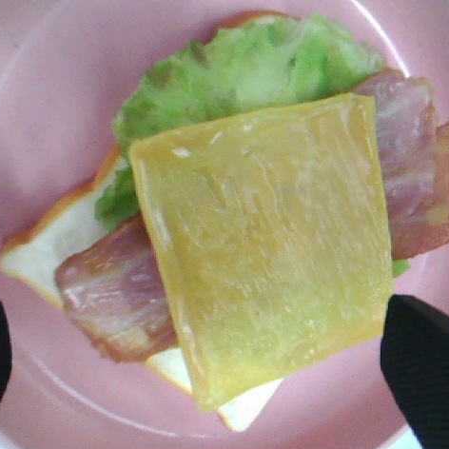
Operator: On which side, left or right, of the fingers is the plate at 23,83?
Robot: Left.
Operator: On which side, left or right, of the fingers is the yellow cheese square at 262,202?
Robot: Right.
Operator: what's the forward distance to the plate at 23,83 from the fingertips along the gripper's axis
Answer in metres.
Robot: 0.052 metres.
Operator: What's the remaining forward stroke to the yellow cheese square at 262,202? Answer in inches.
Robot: 0.8 inches.
